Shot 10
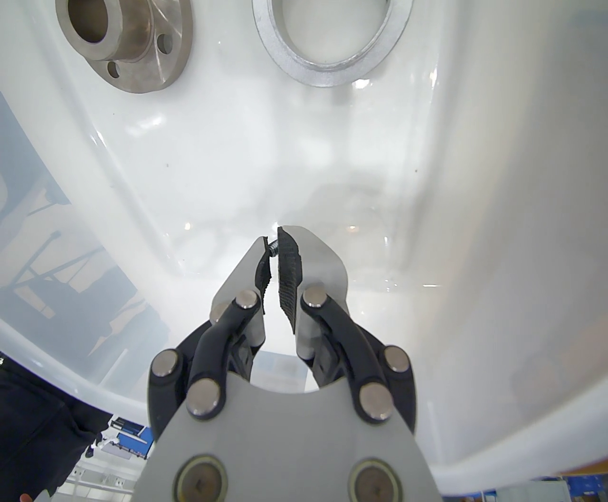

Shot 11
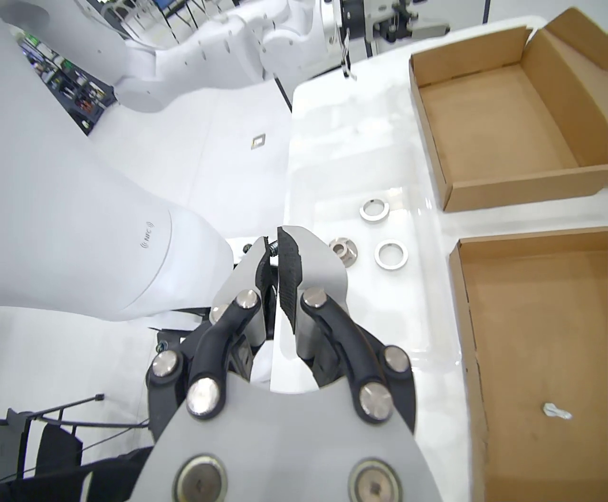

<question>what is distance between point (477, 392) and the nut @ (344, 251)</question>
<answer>24.3 cm.</answer>
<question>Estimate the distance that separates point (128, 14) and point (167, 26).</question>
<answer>79.1 cm.</answer>
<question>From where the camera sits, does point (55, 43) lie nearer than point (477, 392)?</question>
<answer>No.</answer>
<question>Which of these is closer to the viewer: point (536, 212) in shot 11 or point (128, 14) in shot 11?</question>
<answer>Point (536, 212) in shot 11.</answer>
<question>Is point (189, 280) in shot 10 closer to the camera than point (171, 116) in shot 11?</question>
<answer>Yes.</answer>
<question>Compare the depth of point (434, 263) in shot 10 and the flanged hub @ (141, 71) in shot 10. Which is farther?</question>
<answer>Point (434, 263) in shot 10.</answer>
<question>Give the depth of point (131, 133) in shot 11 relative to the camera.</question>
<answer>288.7 cm.</answer>
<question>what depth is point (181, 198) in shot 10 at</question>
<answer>14.4 cm.</answer>
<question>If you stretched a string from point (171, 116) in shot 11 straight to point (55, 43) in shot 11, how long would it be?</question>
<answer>276.1 cm.</answer>
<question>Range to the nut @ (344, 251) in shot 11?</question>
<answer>38.0 cm.</answer>
